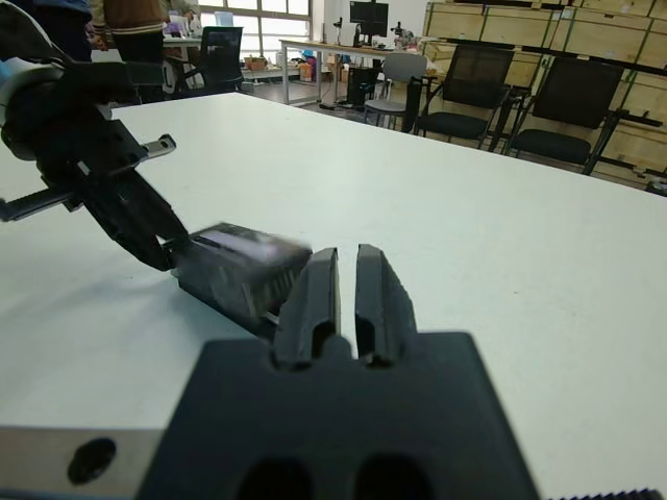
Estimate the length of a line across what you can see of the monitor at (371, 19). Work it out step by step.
Physical size ≈ 36.9 cm
Opposite edges: (350, 19), (387, 19)
Size in the image = 387 - 350 = 37 px
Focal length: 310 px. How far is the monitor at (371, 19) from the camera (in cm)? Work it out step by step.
Distance from the camera = focal length × physical size / size in the image = 310 × 36.9 / 37 = 309.2 cm
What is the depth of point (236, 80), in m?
2.31
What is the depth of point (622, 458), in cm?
16.5
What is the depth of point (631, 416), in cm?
18.5
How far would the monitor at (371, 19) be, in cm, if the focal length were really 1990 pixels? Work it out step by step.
Distance from the camera = focal length × physical size / size in the image = 1990 × 36.9 / 37 = 1984.6 cm
